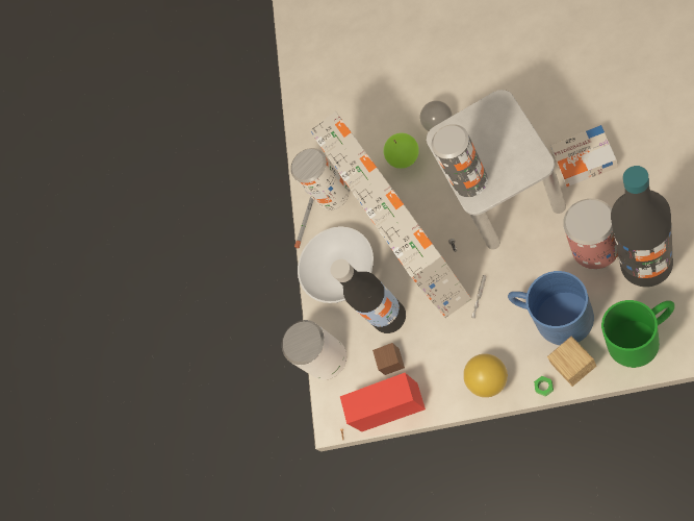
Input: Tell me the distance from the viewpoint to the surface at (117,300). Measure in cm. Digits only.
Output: 263
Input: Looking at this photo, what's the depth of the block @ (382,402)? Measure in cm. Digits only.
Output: 130
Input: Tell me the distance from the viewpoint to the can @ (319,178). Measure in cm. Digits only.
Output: 144
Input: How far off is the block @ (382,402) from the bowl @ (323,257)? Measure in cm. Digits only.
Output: 32
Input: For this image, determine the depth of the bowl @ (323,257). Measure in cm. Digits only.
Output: 150
